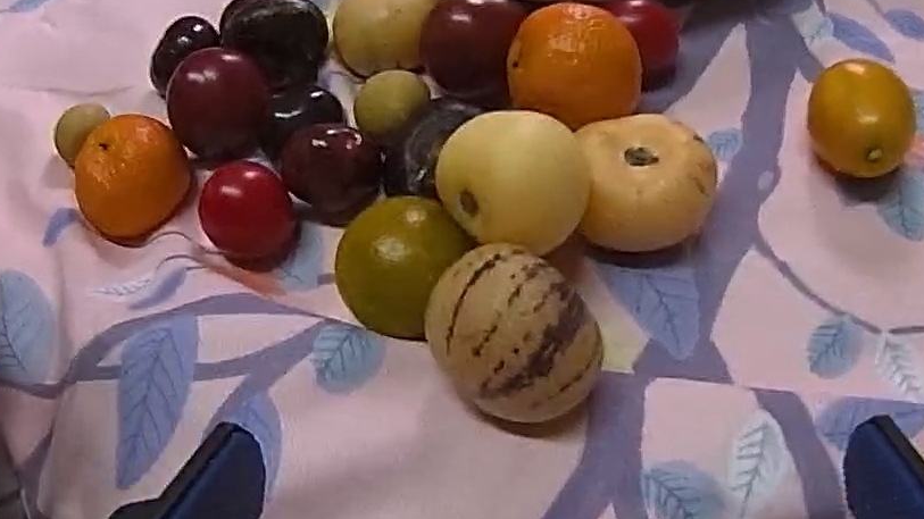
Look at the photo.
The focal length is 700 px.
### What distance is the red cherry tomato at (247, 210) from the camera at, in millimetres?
About 199 mm.

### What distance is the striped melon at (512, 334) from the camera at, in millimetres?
About 140 mm.

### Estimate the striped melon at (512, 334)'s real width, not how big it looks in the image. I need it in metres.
About 0.032 m.

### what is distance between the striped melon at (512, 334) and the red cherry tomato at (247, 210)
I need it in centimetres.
About 10.7 cm.

